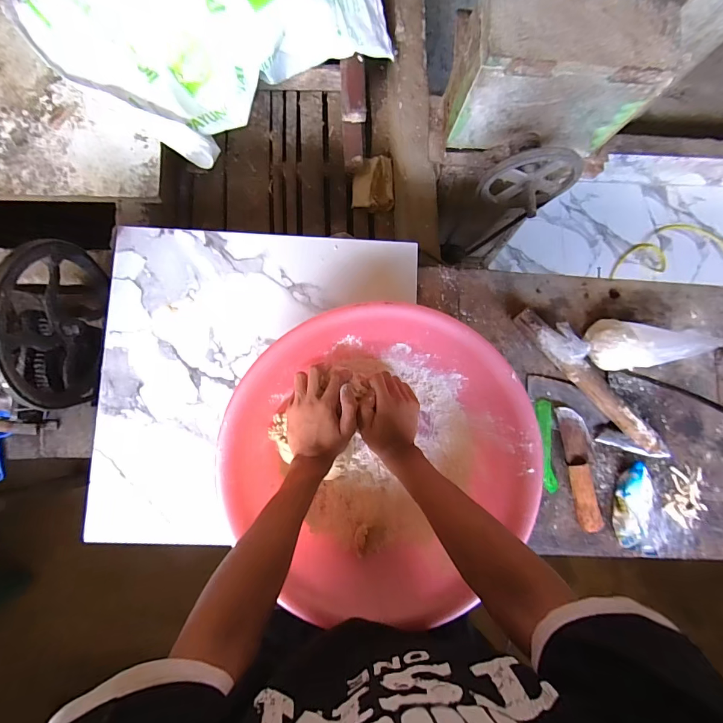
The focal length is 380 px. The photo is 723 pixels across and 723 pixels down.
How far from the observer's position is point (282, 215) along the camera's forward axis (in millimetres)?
1047

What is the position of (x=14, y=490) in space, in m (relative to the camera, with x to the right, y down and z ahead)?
(-1.263, 0.468, 1.371)

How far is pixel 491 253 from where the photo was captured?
1276mm

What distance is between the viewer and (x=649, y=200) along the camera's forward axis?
1.677m

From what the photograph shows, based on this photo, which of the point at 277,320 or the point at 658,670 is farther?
the point at 277,320

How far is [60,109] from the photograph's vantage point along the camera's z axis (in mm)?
853

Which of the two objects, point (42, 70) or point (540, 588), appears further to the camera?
point (42, 70)

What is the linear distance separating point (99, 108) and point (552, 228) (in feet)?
5.201

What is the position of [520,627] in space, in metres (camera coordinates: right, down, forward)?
(0.138, 0.232, 0.328)

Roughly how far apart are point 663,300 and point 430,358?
1.513ft

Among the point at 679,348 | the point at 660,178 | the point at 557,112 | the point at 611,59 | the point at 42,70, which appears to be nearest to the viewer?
the point at 679,348

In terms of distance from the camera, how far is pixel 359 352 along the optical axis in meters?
0.586

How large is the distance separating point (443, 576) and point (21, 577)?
1.784 metres

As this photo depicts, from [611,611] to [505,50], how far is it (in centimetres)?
77.9

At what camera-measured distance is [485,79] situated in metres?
0.669

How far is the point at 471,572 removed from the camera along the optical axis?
1.281 ft

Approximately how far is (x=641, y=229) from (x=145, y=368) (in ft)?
6.448

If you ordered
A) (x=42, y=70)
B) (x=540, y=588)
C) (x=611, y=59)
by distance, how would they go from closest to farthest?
1. (x=540, y=588)
2. (x=611, y=59)
3. (x=42, y=70)

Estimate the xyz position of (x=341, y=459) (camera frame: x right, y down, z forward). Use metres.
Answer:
(-0.029, 0.144, 0.555)

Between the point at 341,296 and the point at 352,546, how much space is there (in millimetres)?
389

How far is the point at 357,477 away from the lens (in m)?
0.587

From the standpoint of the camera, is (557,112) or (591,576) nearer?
(557,112)

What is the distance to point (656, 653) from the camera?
260 millimetres
